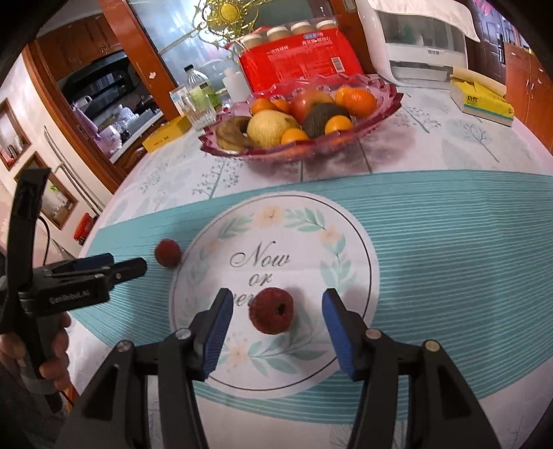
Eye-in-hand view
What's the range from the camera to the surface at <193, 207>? 279 millimeters
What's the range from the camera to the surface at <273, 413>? 110 millimeters
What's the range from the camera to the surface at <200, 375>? 63 millimeters
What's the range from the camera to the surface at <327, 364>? 122 millimeters
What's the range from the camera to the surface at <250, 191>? 255 millimeters
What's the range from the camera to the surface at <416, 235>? 152 millimeters
